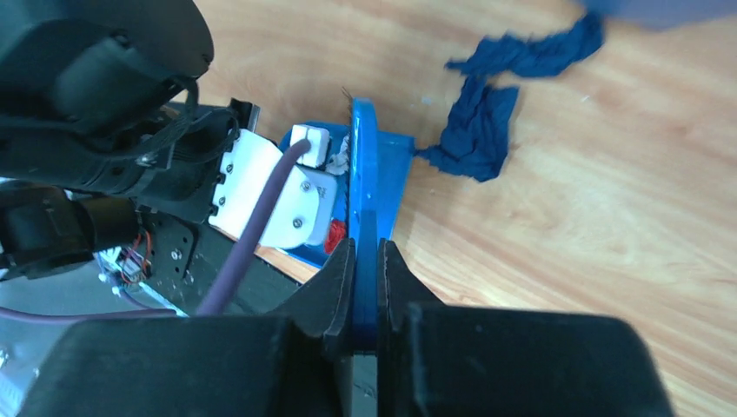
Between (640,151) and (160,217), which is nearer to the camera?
(640,151)

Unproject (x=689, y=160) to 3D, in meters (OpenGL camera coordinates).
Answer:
(0.219, 0.031, -0.249)

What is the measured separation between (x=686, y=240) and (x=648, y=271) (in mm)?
32

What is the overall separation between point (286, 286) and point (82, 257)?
0.638 ft

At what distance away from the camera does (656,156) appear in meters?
0.255

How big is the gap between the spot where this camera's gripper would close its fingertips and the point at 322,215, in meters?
0.060

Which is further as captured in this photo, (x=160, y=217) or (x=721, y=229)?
(x=160, y=217)

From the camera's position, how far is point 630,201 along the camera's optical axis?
265 mm

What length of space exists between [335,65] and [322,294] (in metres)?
0.280

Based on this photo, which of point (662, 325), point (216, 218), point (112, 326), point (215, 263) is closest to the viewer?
point (112, 326)

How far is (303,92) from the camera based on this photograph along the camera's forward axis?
13.57 inches

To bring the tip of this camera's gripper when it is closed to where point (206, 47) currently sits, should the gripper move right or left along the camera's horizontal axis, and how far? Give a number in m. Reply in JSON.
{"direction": "left", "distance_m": 0.059}

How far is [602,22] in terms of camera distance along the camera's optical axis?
25.2 cm

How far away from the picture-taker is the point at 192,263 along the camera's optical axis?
427 millimetres

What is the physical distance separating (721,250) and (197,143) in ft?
1.142

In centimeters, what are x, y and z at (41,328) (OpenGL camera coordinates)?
(-49.4, -18.7, -56.3)

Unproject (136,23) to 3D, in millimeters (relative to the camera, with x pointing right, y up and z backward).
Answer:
(-76, 61, -123)

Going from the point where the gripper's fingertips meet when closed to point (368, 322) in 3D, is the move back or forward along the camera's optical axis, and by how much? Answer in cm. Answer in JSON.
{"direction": "back", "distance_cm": 5.0}

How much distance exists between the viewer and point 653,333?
27.3 cm

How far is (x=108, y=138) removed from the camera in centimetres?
17.0

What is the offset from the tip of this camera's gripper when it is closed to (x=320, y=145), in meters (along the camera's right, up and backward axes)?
(-0.016, 0.048, -0.032)

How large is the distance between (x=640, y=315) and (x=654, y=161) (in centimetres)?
11.4

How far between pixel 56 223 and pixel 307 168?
284mm

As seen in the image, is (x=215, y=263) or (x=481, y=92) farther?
(x=215, y=263)

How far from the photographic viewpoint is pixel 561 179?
27.9cm

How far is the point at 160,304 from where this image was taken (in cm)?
45.6

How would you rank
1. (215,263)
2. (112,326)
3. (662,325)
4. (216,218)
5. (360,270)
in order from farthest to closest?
1. (215,263)
2. (662,325)
3. (216,218)
4. (360,270)
5. (112,326)
